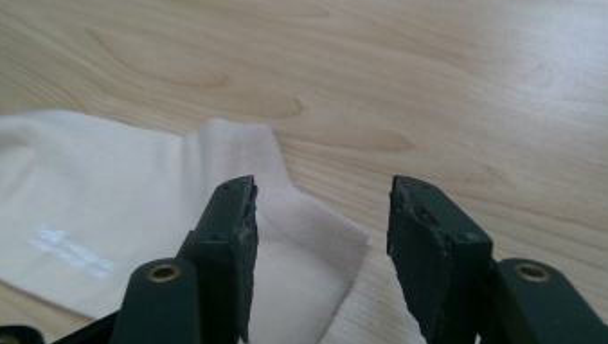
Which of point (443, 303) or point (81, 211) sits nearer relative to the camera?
point (443, 303)

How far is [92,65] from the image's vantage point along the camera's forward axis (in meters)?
0.207

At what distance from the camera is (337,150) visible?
16.5cm

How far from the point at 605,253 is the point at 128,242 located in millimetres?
172

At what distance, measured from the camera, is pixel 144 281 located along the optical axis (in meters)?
0.065

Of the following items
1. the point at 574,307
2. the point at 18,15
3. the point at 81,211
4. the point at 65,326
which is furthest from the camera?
the point at 18,15

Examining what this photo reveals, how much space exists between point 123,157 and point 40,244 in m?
0.048

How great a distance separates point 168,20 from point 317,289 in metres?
0.173

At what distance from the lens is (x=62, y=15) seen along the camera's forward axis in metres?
0.234

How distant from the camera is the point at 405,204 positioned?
0.089 metres

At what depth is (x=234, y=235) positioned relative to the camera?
0.073 metres

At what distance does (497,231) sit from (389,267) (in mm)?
41

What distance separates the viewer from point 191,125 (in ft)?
0.587

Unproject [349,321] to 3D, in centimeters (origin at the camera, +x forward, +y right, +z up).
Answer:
(12.9, 1.5, -5.0)

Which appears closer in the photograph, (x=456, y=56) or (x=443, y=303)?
(x=443, y=303)

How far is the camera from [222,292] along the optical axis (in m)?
0.071

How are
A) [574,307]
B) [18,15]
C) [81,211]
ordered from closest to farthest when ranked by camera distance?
[574,307] < [81,211] < [18,15]

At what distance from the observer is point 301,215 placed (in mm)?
151

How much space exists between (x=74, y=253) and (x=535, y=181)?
0.592ft

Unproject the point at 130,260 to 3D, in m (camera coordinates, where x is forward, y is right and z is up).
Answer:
(0.147, -0.067, -0.034)

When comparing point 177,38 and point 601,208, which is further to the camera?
point 177,38

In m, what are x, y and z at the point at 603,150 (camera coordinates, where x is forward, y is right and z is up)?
(0.154, 0.115, 0.008)
